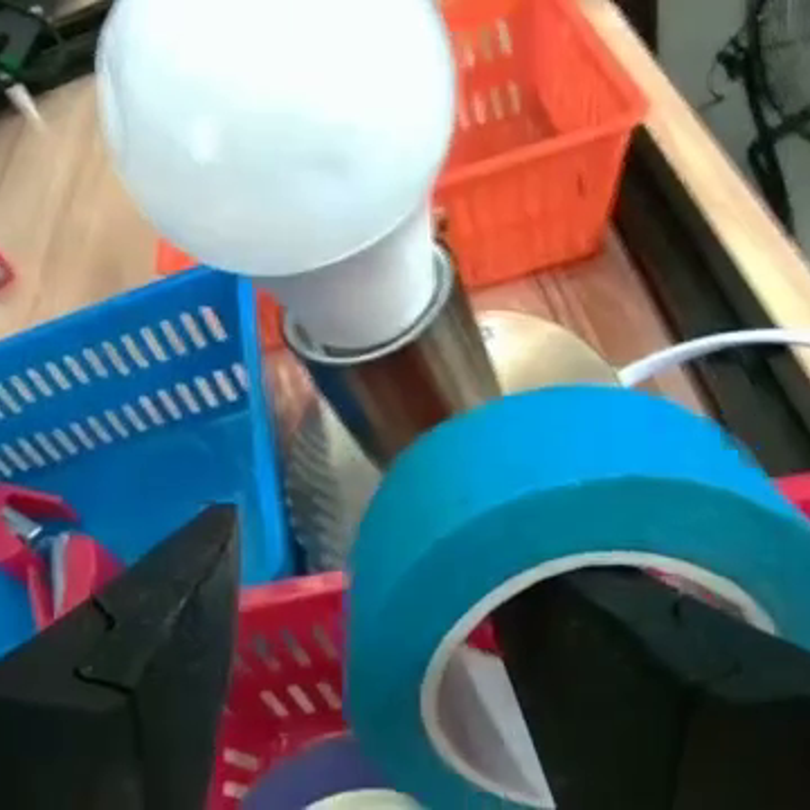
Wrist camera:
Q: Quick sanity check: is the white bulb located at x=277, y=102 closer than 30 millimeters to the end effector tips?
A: nope
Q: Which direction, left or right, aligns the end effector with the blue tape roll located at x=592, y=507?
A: right
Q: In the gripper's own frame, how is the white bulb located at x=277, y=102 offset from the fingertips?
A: 14 millimeters to the left, then 60 millimeters up, then 15 millimeters forward
